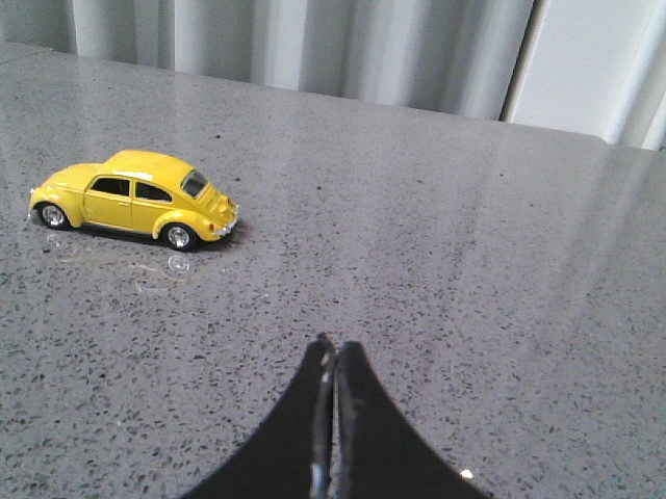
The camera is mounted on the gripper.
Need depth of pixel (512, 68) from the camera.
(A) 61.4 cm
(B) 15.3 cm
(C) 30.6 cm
A
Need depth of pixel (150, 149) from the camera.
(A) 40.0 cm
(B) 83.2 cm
A
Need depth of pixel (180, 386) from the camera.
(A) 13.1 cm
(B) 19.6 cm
B
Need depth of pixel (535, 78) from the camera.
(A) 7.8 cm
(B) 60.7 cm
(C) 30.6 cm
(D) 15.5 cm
B
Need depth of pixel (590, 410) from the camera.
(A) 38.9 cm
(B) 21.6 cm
B
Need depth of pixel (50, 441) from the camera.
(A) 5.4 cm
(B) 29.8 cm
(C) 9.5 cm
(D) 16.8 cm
D
